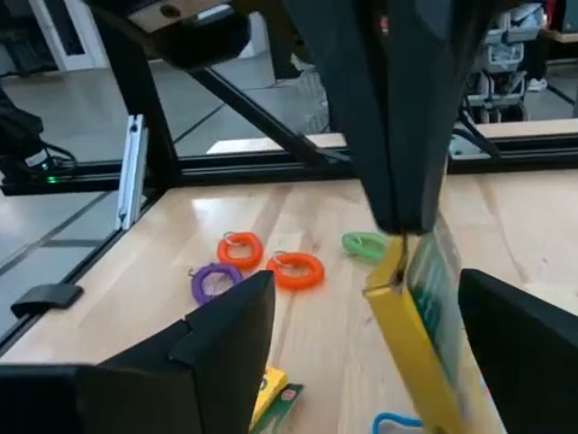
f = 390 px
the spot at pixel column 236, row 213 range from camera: 48 cm.
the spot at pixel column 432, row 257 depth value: 11 cm.
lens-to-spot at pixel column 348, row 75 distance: 8 cm.
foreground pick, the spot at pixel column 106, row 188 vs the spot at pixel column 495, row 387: The spot at pixel column 495, row 387.
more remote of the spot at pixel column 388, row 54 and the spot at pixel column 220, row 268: The spot at pixel column 220, row 268.
